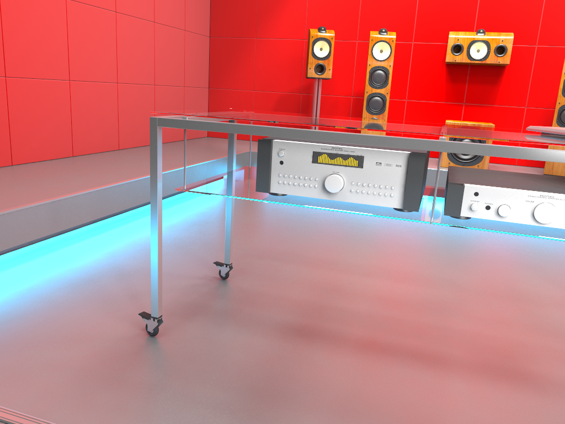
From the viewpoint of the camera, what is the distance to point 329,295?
1921 millimetres

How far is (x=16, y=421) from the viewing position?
2.45 feet

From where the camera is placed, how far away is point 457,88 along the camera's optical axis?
4.31 metres

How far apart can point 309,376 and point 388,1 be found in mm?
3873

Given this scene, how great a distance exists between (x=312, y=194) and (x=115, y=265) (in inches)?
45.8

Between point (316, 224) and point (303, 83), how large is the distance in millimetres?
2236

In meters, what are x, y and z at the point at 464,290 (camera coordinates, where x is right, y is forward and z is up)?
(0.77, 2.05, -0.33)

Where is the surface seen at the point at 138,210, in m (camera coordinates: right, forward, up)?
(-0.89, 3.03, 0.01)

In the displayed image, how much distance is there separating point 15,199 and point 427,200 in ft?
5.61

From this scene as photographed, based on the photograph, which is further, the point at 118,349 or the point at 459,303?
the point at 459,303

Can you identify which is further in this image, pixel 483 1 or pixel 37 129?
pixel 483 1

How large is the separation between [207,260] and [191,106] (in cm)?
288

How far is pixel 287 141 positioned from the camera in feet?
4.27

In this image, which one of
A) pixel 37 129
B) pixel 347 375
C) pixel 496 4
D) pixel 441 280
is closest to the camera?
pixel 347 375

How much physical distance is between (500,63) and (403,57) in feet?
2.72

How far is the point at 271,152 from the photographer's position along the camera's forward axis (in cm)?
130

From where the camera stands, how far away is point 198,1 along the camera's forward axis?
15.2 feet

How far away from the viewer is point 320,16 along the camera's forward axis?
4.55 m

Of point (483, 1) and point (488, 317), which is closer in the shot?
point (488, 317)

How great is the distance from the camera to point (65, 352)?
141cm

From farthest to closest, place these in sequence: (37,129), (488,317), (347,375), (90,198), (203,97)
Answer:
1. (203,97)
2. (37,129)
3. (90,198)
4. (488,317)
5. (347,375)

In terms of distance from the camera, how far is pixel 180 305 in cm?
176

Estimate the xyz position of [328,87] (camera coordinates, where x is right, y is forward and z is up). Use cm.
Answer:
(44, 466, 119)
